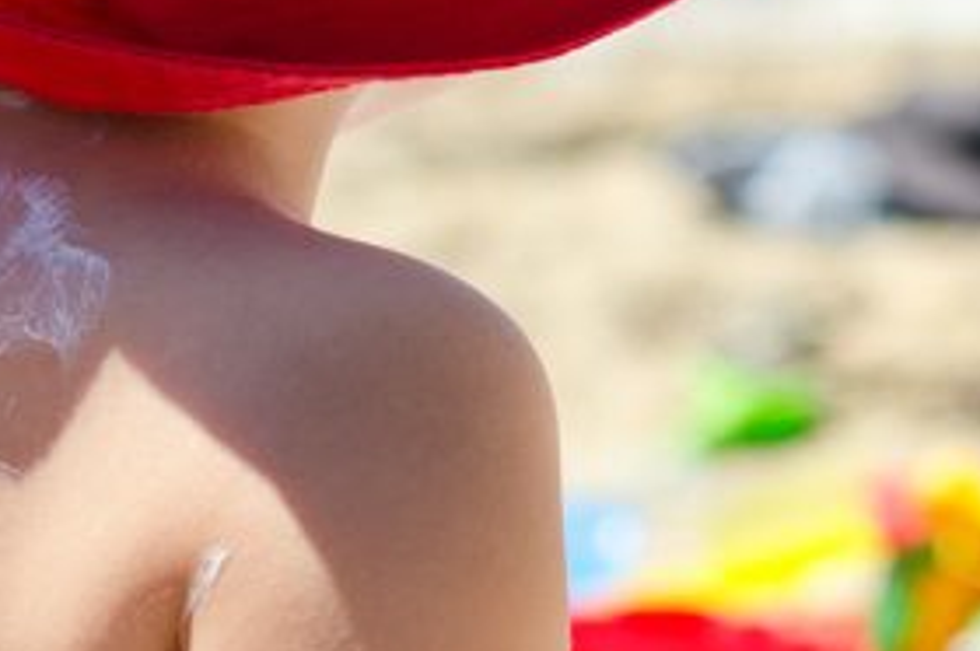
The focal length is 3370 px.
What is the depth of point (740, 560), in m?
3.846
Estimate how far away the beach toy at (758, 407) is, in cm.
457.0
